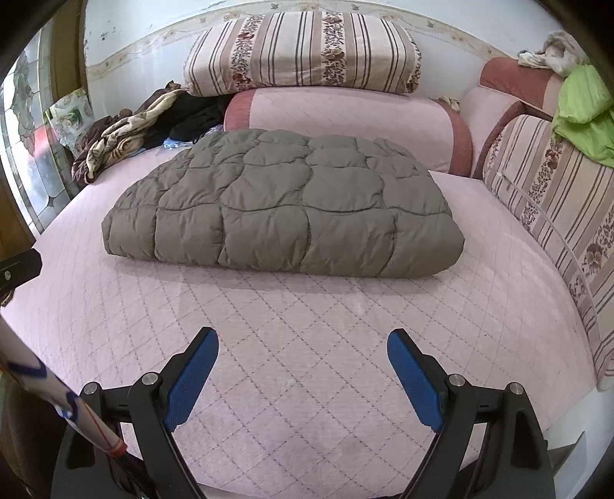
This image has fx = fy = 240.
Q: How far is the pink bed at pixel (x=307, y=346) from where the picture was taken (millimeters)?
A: 236 mm.
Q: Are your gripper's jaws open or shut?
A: Open
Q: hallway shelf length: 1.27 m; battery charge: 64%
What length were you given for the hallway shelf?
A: The hallway shelf's length was given as 1.27 m.
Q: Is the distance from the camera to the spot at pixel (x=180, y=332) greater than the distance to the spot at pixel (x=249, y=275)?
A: No.
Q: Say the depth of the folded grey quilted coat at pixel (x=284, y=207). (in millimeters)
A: 257 mm.
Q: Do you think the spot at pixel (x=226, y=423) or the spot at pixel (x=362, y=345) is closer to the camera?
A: The spot at pixel (x=226, y=423).
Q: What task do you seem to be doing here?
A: You seem to be folding or handling a soft quilted item on a bed.
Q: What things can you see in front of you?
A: Grey quilted bundle, pink quilted surface, cushions, pile of clothes, green cloth or bag, gripper jaws
